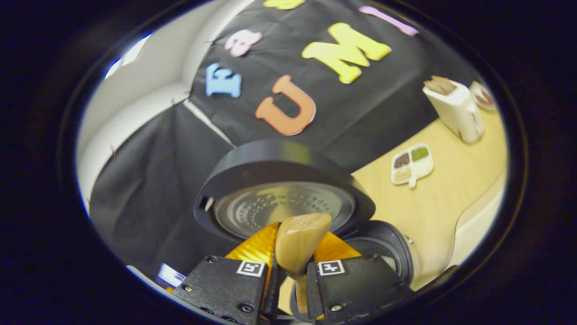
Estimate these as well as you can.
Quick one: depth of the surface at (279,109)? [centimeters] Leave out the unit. 74.5
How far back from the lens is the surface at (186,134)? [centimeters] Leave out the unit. 87.1
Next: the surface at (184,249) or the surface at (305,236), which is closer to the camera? surface at (305,236)
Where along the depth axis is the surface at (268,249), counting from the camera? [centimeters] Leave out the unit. 8.8
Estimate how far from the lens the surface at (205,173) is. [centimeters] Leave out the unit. 87.6
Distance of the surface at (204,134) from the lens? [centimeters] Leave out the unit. 84.0
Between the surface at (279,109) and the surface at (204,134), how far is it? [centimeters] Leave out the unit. 54.3
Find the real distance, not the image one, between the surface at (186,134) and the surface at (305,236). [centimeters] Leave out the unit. 117.2
